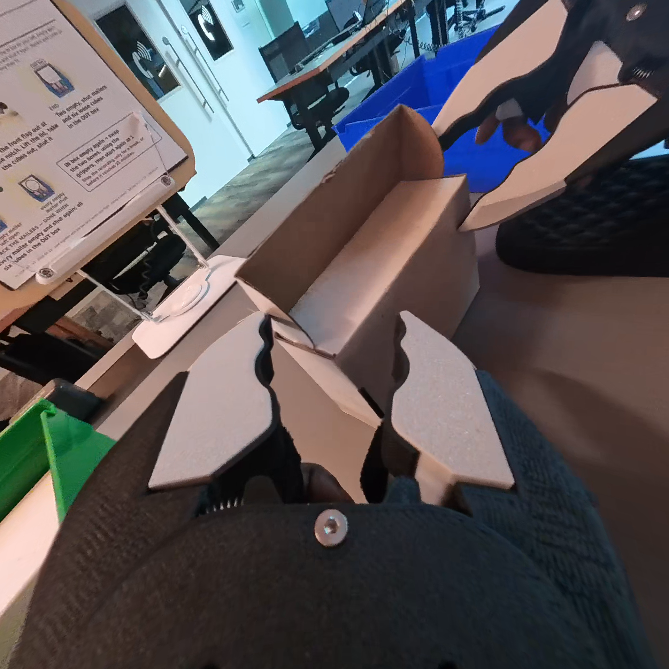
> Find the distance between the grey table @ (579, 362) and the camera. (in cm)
About 18.2 cm
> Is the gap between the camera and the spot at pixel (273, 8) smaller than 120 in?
No
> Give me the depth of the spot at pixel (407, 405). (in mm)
About 78 mm
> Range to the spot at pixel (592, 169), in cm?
About 14.0 cm
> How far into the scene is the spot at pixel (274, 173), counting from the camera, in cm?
About 360.5 cm
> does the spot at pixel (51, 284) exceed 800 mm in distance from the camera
No
